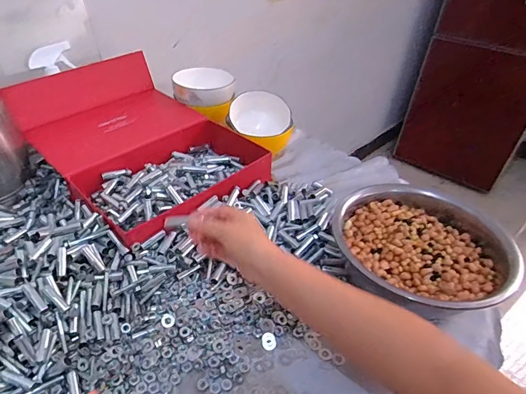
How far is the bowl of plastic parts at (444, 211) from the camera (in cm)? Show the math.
Edge pixels: (333, 210), (516, 291)
Real size ≈ 27.6 cm
Apparent size = √((516 − 333)² + (291 − 210)²) = 200 px
Focal length ≈ 370 px
Distance from the camera = focal length × real size / apparent size = 370 × 27.6 / 200 = 51.1 cm
